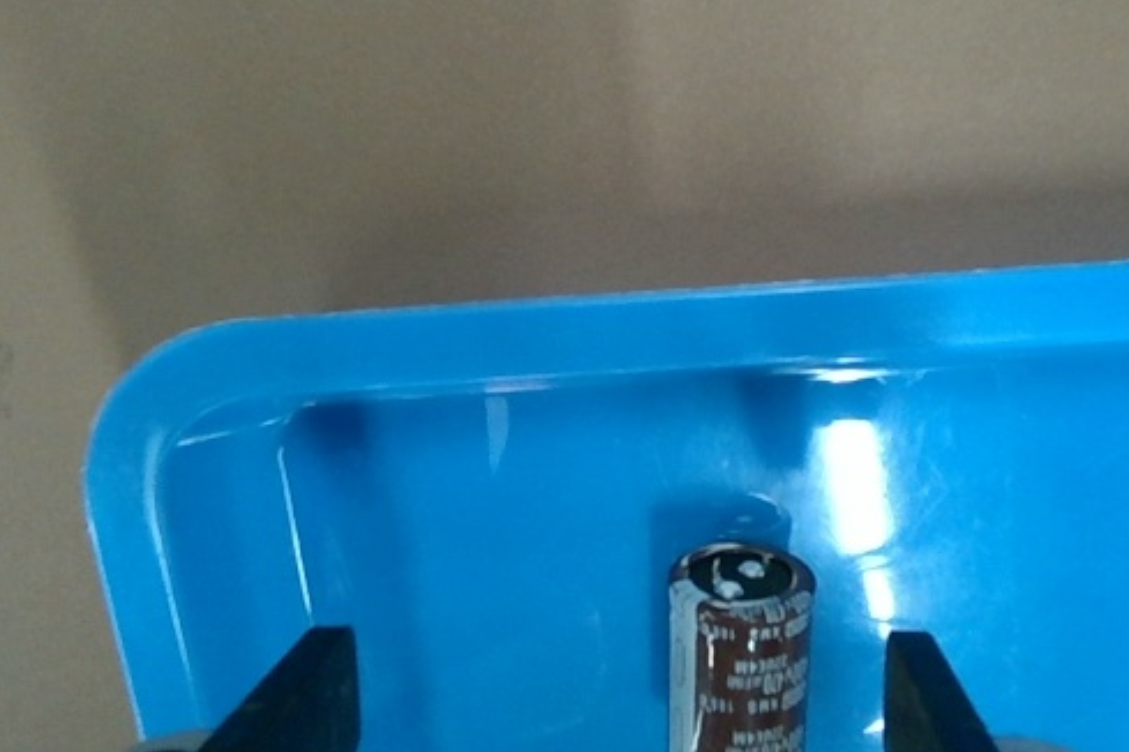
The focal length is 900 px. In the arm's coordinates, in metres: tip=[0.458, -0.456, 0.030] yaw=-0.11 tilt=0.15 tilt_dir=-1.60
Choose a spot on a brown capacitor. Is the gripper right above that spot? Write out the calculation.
Brown capacitor: at (739, 677)
Going straight down, the gripper lands at: (628, 583)
Offset right in the image ≈ 0.023 m
Offset up in the image ≈ -0.005 m
Image right, in the arm's axes = (cos(yaw), sin(yaw)) = (cos(-0.11), sin(-0.11)) = (0.994, -0.110)
Image up, in the arm's axes = (-sin(yaw), cos(yaw)) = (0.110, 0.994)
Move = offset right · image right + offset up · image up = 0.023 · (0.994, -0.110) + (-0.005) · (0.110, 0.994) = (0.022, -0.008) m
Target = tip + move = (0.458, -0.456) + (0.022, -0.008) = (0.480, -0.464) m
Length of the move = √(0.022² + (-0.008)²) = 0.023 m
Lined up (within 0.02 m)? 0.023 ≥ 0.02, so no
